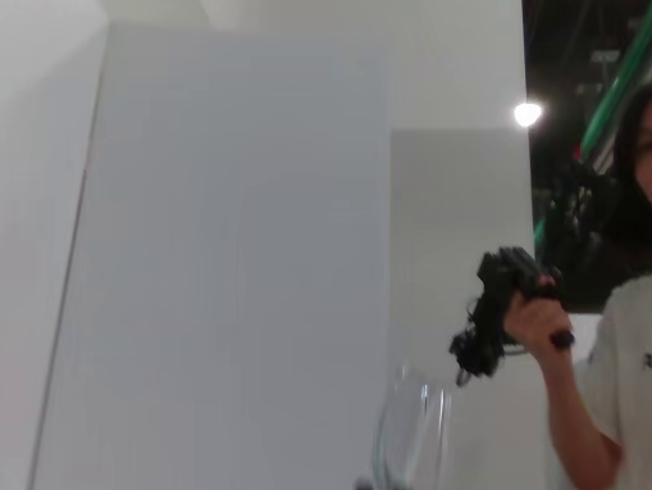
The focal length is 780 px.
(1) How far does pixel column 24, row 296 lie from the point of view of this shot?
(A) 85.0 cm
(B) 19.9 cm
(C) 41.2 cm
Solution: A
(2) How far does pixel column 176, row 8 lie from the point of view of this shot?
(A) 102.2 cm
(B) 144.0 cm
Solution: B
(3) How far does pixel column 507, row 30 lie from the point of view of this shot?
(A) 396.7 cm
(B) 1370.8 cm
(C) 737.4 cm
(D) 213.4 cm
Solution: D
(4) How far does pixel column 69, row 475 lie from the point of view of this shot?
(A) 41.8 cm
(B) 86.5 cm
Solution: B
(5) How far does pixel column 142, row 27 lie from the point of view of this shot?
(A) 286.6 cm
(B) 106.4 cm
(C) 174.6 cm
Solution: B
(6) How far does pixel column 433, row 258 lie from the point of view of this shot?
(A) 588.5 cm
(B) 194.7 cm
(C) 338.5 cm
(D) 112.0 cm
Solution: B
